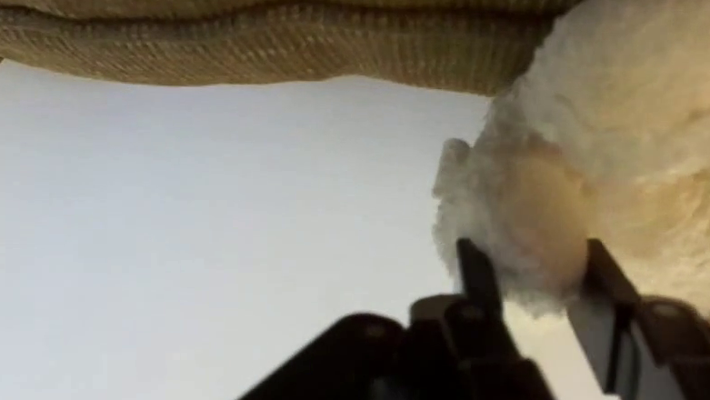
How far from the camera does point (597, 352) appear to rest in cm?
11.3

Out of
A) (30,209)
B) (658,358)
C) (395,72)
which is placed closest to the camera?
(658,358)

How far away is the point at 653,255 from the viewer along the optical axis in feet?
0.568

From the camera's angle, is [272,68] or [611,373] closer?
[611,373]

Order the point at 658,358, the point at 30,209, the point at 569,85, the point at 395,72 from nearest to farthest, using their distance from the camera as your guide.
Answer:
the point at 658,358
the point at 569,85
the point at 395,72
the point at 30,209

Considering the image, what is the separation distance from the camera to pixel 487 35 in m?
0.173

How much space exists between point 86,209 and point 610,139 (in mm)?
351

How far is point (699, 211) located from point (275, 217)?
0.851 ft

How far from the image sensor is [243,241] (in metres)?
0.396

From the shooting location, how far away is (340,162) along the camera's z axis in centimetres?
38.2

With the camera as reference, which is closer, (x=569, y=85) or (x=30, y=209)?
(x=569, y=85)

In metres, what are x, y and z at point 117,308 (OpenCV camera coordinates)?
(-0.142, 0.066, 0.413)

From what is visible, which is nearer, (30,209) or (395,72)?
(395,72)

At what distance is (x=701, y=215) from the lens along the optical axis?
0.171 meters

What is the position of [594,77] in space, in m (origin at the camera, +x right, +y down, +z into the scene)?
(0.047, -0.024, 0.128)

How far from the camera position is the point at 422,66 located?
0.696 ft

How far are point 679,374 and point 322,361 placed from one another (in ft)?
0.181

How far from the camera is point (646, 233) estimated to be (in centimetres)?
17.0

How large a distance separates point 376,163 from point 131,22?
7.66 inches

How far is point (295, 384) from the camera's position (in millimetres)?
104

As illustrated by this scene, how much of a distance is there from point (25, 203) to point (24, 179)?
14 millimetres

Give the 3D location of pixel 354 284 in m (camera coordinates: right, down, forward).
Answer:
(0.000, 0.049, 0.389)

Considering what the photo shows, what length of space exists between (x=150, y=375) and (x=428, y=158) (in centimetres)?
21.5
